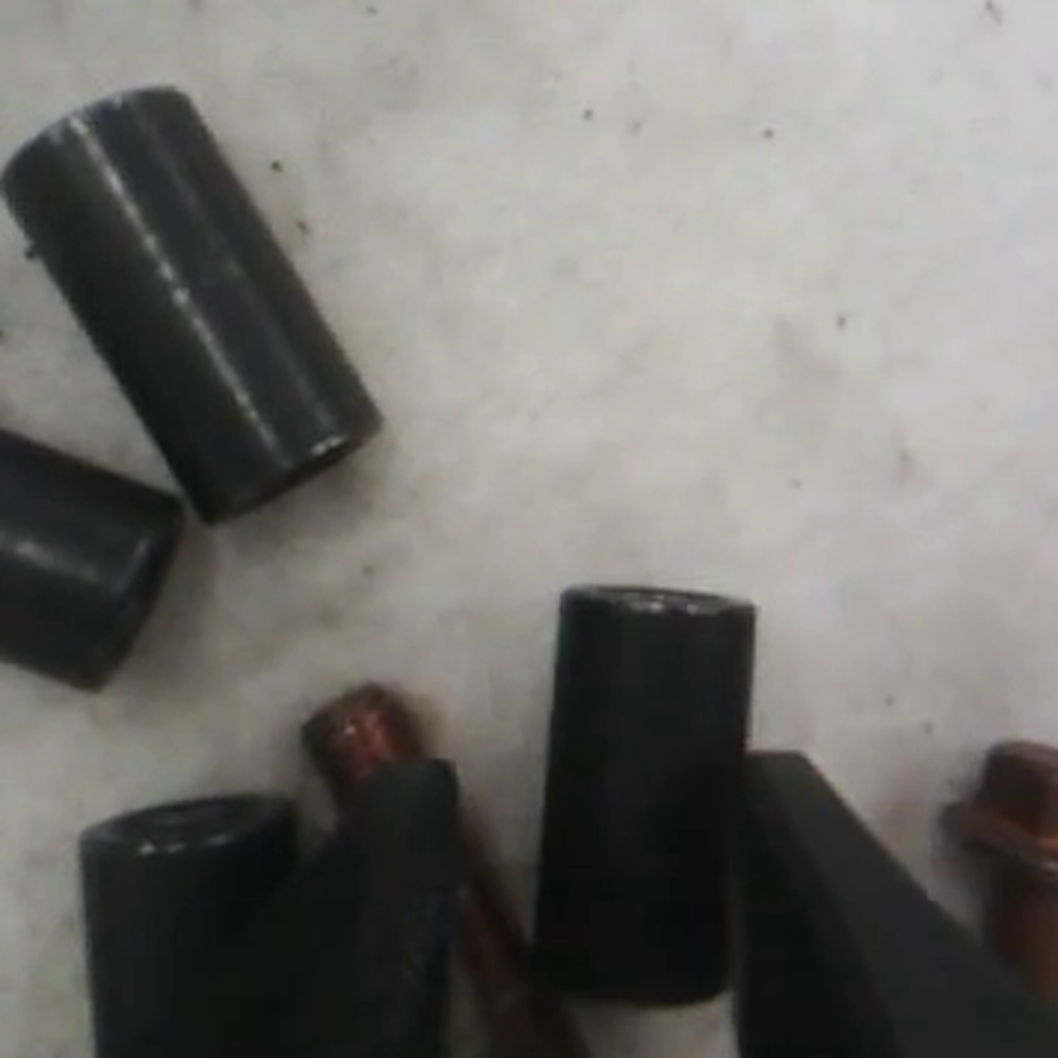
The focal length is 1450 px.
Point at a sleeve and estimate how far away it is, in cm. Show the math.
Position in the image: (641, 772)
Edges: (625, 1002), (660, 592)
Apparent size = √((660 - 625)² + (1002 - 592)²) = 411 px
Actual size ≈ 3.4 cm
Depth = focal length × actual size / apparent size = 1450 × 3.4 / 411 = 12.0 cm
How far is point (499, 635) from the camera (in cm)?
13.5
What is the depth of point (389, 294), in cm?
13.4
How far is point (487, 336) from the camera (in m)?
0.14
